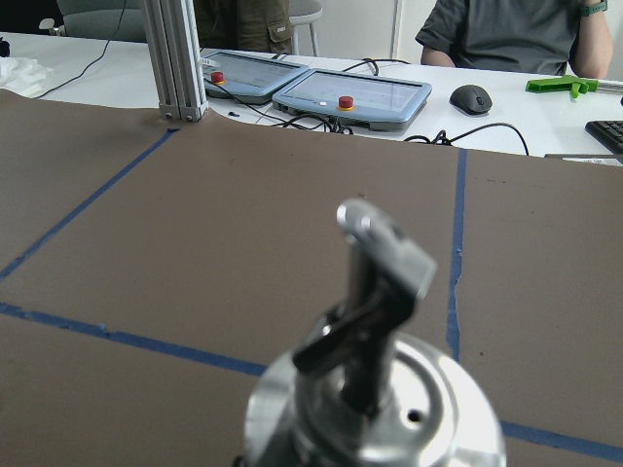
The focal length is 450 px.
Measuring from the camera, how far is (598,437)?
11.29 inches

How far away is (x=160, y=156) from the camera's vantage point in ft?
1.923

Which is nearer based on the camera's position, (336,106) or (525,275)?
(525,275)

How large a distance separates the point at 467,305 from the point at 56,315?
339 mm

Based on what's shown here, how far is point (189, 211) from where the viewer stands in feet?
1.599

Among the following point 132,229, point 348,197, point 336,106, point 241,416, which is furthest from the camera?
point 336,106

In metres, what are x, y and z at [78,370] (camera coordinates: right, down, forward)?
(-0.170, 0.100, 0.325)

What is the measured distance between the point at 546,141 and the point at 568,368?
633 mm

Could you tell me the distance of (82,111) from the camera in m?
0.706

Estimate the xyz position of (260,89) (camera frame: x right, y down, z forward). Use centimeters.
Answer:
(-11.4, -31.2, 98.0)

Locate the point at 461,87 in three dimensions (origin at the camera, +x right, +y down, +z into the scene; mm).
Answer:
(325, -316, 981)

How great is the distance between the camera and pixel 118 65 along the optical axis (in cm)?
121.9

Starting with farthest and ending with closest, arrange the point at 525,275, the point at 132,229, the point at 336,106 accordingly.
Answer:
the point at 336,106 → the point at 132,229 → the point at 525,275

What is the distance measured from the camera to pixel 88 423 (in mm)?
293

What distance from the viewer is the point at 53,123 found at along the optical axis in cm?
66.9

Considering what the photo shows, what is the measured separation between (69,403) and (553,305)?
1.240 feet

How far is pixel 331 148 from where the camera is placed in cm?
60.5

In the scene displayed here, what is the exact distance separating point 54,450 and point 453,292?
0.316 meters

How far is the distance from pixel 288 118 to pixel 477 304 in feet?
2.106

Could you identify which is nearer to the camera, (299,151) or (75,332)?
(75,332)

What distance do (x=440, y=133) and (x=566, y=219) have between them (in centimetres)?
24.1

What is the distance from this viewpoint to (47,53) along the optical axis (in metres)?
1.298

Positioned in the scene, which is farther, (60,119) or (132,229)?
(60,119)
